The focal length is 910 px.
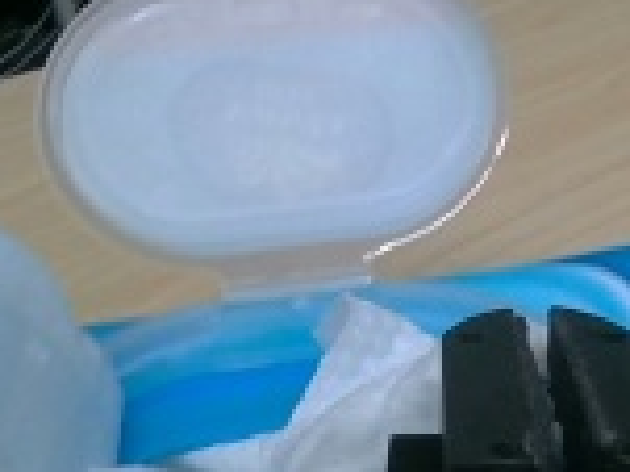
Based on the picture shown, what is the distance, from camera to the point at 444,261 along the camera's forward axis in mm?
291

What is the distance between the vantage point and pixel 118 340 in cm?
16.8

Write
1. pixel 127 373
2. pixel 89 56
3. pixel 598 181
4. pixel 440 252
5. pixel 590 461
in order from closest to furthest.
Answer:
1. pixel 590 461
2. pixel 127 373
3. pixel 89 56
4. pixel 440 252
5. pixel 598 181

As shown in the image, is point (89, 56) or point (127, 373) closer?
point (127, 373)

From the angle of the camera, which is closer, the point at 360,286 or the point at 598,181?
the point at 360,286

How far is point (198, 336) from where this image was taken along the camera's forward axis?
0.165 metres

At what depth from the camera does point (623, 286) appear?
0.160 metres

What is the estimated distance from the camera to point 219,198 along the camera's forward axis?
177 millimetres

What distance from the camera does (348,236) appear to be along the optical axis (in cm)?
17.7

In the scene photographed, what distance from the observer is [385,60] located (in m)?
0.181

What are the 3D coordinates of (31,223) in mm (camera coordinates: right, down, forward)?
(-99, -3, 340)

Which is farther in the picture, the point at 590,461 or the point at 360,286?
the point at 360,286

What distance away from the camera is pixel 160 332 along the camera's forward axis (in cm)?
16.8

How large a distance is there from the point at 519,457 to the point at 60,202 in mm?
294

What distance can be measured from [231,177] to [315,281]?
2.6cm

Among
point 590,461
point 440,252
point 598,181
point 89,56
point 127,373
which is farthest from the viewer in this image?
point 598,181

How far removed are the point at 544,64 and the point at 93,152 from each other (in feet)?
0.876

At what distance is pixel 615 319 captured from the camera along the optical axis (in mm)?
154

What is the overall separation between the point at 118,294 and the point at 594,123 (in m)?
0.190

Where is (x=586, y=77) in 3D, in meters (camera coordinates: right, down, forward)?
(0.117, -0.068, 0.383)

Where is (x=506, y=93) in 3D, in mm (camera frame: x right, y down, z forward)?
(81, -59, 377)

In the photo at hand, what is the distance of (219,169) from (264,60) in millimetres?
24
